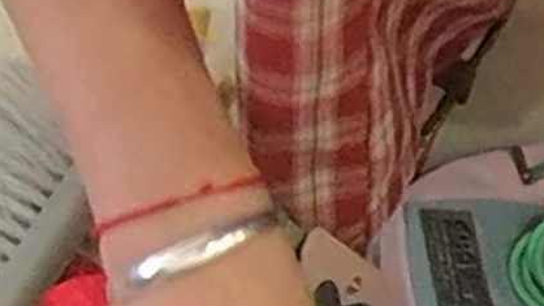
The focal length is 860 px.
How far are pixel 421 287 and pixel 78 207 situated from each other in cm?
17.6

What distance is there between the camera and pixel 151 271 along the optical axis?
26.5 centimetres

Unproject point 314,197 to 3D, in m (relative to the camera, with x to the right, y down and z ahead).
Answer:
(0.017, 0.018, 0.346)

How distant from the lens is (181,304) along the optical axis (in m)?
0.260

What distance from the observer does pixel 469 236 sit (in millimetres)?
430

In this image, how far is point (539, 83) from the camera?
54.7cm

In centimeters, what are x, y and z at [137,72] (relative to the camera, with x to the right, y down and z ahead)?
(-4.2, -2.6, 27.5)

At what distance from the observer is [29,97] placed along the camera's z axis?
481mm

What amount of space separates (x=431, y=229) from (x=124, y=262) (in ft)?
0.675

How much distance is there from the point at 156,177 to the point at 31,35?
0.070 metres

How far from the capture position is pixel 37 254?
438mm

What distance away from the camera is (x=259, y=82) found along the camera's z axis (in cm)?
28.0

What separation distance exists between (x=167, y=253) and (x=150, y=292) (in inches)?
0.54

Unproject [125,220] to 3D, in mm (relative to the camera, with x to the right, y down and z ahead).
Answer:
(-44, 20, 266)

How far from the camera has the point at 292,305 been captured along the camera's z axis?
0.270 m

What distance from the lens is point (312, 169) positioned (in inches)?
13.19
